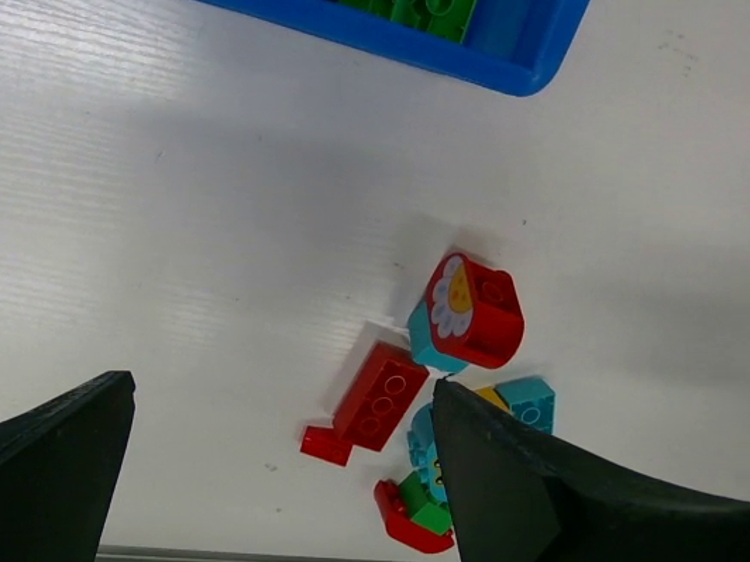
To reach the green brick at pixel x=432, y=514 in this image, which way should the blue tray at pixel x=525, y=24 go vertically?
A. up B. down
B
If the gripper picked up the green brick at pixel x=432, y=514, would it bring it closer to the camera or farther from the camera to place it at the blue tray at pixel x=525, y=24?
A. farther B. closer
B
Toward which side of the picture must the blue tray at pixel x=525, y=24 be pushed to come into line with the gripper?
A. left B. right
A
which direction should the gripper slide sideways so it gets closer to the green brick at pixel x=432, y=514?
A. left B. right
B
